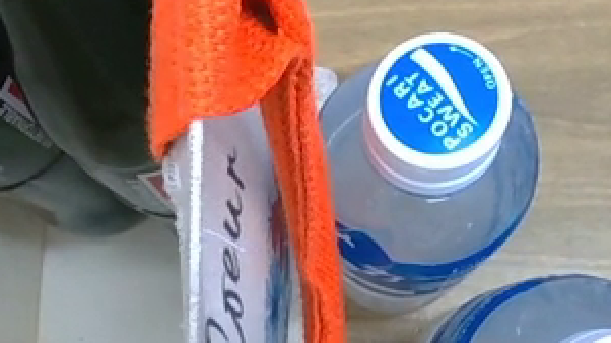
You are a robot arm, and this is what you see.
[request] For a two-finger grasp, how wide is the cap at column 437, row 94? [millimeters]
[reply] ~29 mm
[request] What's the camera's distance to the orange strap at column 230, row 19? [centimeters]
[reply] ~12.0 cm
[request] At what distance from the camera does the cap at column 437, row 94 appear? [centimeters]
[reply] ~16.5 cm
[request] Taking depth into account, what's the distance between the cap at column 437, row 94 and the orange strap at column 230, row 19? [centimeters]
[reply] ~6.2 cm
